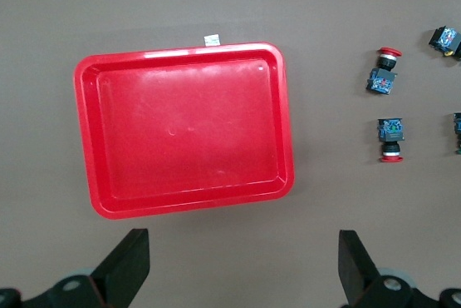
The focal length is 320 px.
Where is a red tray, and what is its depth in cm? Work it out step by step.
Position in the image: (183, 128)
Edges: (82, 139), (290, 120)
Size in the image = sqrt((290 - 82)**2 + (139 - 120)**2) = 209 px
Physical size ~ 34.1 cm
Distance from the camera = focal length * physical size / size in the image = 320 * 34.1 / 209 = 52.2 cm
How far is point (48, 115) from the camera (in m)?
0.543
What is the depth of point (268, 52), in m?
0.539
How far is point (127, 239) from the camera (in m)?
0.138
